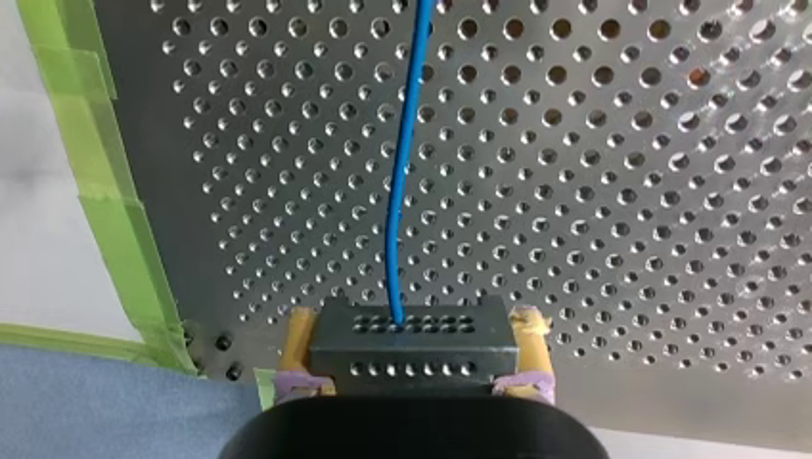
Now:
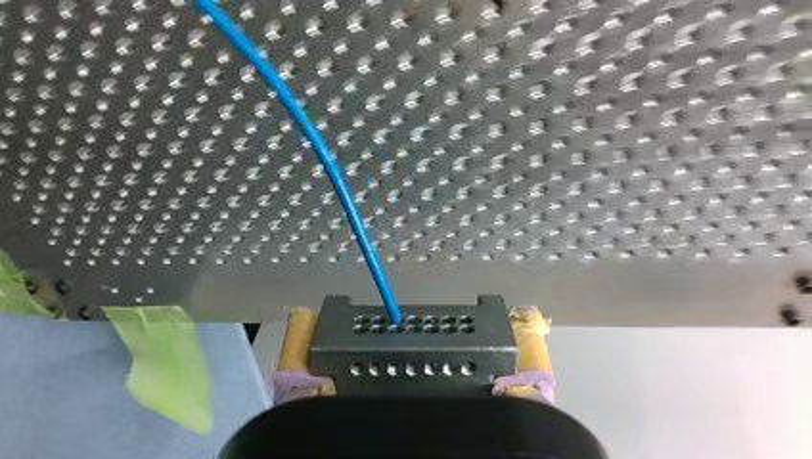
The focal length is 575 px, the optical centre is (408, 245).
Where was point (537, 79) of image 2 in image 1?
out of view
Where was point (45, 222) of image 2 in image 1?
[240, 273]
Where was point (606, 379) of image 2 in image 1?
out of view
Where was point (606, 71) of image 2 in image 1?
out of view
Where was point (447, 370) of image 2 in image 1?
moved
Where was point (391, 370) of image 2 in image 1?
moved
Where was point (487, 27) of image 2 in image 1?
out of view
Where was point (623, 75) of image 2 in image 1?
out of view
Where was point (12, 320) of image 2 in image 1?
[130, 370]
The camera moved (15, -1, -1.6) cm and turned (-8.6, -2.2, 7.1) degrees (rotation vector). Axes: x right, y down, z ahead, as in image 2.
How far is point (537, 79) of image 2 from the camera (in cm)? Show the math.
Match in image 1: out of view, so can't triangulate
Depth by eye ≈ 26.8 cm
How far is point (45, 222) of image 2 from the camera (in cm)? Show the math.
Match in image 1: (240, 273)
Lens distortion: small
With the camera's turn undone = (240, 273) rotated by (8.6, 2.2, -7.1) degrees = (263, 206)
Shift in x = 263 − 45 = 218 px
Pixels from centre = 263 − 408 = -145 px
Depth = (focal length × move right − pixels from centre × move ahead) ÷ shift = (575 × 15 − (-145) × (-1.6)) ÷ 218 = (8625 − 232) ÷ 218 = 8393 ÷ 218 = 38.5 cm
